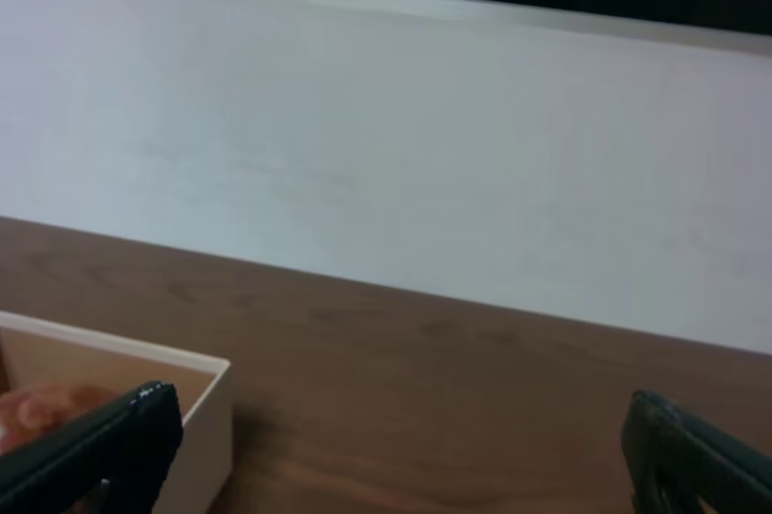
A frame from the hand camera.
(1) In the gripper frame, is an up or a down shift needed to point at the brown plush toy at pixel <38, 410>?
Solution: down
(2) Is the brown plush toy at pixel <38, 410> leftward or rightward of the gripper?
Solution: left
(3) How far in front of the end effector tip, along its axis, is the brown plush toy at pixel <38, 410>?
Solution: approx. 14.2 centimeters
